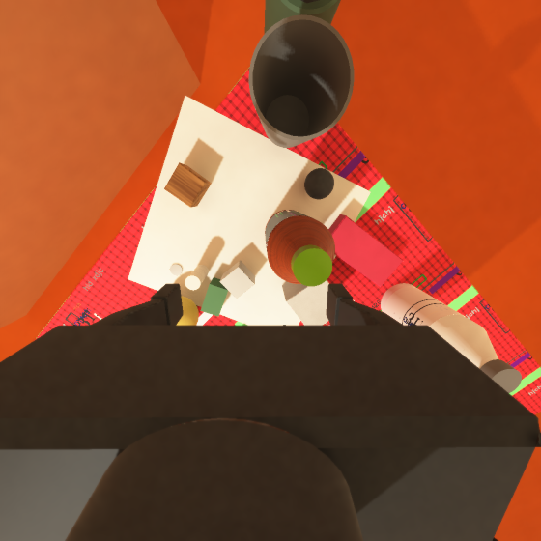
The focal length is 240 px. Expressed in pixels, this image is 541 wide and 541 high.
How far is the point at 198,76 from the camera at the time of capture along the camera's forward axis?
3.139 feet

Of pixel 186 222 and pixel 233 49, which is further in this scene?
pixel 233 49

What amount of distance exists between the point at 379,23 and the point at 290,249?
1.241 metres

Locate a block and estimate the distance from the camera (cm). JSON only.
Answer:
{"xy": [214, 298], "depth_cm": 34.4}

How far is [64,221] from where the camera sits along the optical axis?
2.933 feet

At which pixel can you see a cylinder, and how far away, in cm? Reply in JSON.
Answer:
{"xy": [196, 277], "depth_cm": 31.1}

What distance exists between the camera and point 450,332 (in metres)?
0.264

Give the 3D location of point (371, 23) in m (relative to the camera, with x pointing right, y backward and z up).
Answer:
(0.385, -0.930, 0.941)

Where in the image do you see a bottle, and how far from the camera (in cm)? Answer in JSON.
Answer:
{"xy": [295, 238], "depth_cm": 20.8}

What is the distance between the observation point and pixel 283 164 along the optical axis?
32.4 centimetres

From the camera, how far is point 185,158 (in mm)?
317

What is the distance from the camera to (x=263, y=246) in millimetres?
356

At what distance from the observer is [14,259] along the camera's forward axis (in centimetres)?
82.0

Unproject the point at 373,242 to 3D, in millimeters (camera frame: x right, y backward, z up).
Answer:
(140, -333, 39)

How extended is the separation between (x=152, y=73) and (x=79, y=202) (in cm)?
50.7

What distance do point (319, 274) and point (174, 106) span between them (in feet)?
3.459

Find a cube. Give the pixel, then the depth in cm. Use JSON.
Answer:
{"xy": [238, 279], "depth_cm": 33.3}

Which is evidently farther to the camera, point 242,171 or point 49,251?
point 49,251

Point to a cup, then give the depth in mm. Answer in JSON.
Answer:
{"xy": [300, 79], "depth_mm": 263}

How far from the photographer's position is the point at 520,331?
4.511 feet

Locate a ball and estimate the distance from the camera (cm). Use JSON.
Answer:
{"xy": [319, 184], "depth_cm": 29.7}

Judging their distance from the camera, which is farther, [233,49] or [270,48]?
[233,49]

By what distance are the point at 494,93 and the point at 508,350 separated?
1.175 meters
